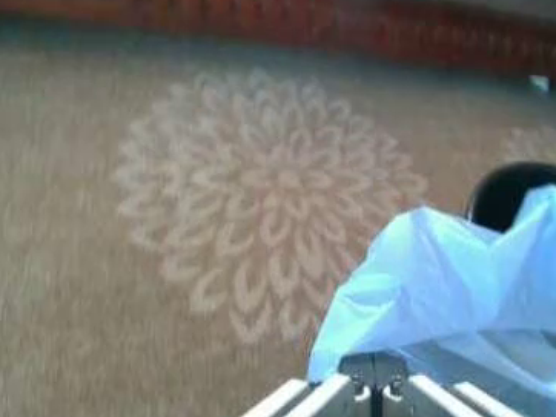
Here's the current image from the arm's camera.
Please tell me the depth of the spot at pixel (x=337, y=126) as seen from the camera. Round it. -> 81 centimetres
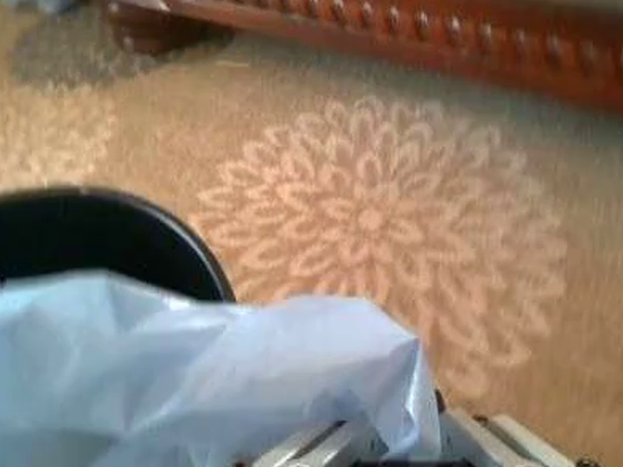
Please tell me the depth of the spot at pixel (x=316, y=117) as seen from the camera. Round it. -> 77 centimetres
